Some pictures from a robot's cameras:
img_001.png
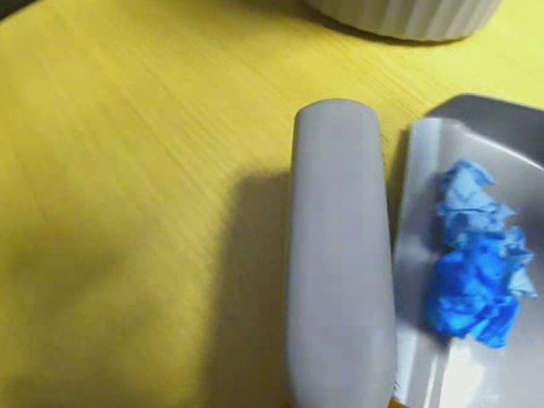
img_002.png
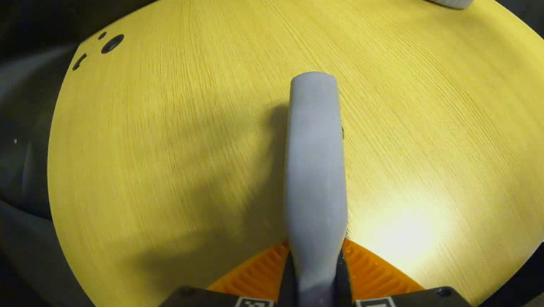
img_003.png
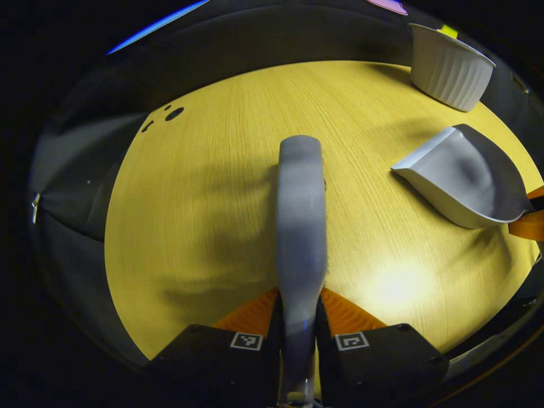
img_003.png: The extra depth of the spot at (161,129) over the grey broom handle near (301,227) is 184mm.
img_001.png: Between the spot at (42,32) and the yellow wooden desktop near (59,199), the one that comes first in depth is the yellow wooden desktop near (59,199).
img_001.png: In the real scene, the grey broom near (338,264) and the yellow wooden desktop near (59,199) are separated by 202mm, point to point.
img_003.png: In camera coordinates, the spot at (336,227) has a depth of 166mm.
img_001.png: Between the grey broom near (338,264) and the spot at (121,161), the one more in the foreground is the grey broom near (338,264).
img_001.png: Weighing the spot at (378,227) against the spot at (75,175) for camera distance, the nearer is the spot at (378,227).
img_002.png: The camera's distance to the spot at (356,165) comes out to 189mm.
